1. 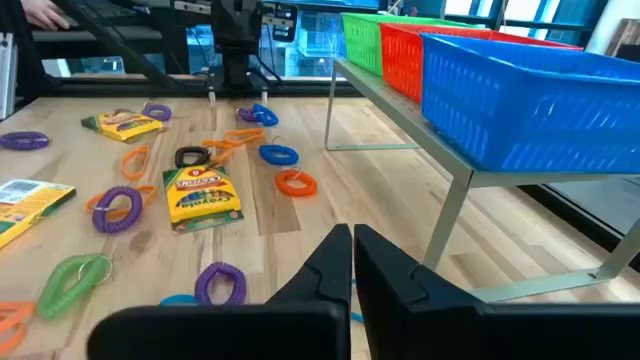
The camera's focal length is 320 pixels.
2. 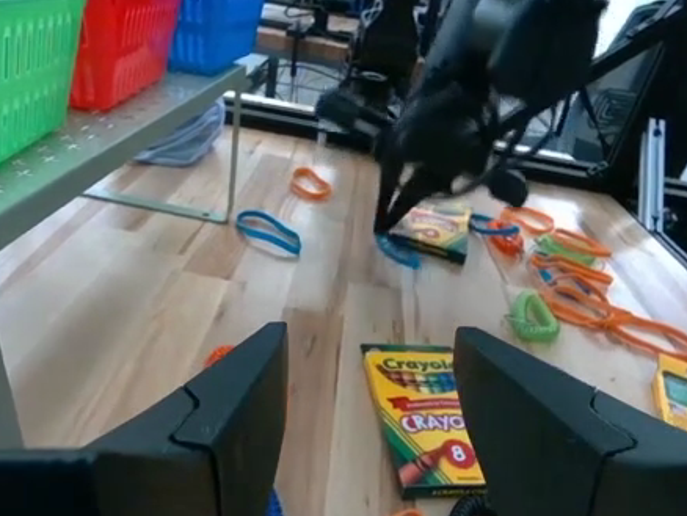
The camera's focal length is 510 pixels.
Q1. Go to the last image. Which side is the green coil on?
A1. Right

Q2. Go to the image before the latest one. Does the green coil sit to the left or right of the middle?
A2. Left

